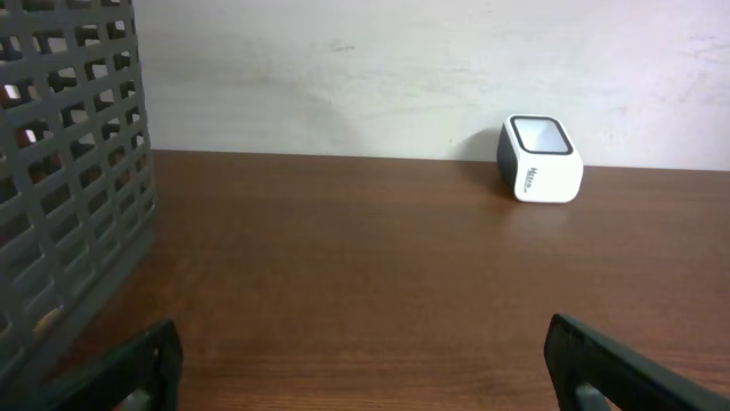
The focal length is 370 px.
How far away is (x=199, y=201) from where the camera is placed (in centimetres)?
47.9

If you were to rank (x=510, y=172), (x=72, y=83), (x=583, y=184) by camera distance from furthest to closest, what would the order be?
(x=583, y=184) → (x=510, y=172) → (x=72, y=83)

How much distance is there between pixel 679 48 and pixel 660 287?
0.392m

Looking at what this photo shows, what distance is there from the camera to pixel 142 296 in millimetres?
332

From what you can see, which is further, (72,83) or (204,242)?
(204,242)

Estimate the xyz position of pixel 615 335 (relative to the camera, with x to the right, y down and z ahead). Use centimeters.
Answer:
(21.6, 11.1, 31.8)

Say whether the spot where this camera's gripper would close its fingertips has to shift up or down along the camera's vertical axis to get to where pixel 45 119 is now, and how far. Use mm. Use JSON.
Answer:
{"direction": "up", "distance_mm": 89}

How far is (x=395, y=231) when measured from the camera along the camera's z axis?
1.449ft

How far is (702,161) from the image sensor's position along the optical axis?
63.3 centimetres

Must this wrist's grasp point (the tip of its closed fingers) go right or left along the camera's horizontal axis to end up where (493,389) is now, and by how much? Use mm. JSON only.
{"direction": "right", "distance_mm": 94}

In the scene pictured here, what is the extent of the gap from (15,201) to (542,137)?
556 millimetres

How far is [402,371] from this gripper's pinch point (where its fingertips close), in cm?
20.7

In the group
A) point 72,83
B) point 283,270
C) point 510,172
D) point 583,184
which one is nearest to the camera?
point 72,83

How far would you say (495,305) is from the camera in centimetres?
34.4

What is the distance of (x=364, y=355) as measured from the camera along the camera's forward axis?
291 mm

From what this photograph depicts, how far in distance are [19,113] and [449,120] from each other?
521mm

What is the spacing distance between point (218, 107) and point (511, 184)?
18.41 inches

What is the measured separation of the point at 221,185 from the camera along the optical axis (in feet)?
1.714

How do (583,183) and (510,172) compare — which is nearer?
(510,172)

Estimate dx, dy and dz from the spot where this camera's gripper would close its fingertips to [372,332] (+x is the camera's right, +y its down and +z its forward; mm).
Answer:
(6, 72, 215)

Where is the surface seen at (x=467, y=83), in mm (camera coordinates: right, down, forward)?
(155, -189, 571)

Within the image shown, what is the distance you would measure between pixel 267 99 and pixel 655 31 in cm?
58.4

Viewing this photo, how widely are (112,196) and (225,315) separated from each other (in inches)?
5.24

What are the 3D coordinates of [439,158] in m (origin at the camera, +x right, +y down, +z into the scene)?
(0.125, -0.083, 0.634)

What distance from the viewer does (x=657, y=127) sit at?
0.603 metres

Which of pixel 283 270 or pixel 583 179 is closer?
pixel 283 270

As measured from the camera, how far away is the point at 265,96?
58.5 centimetres
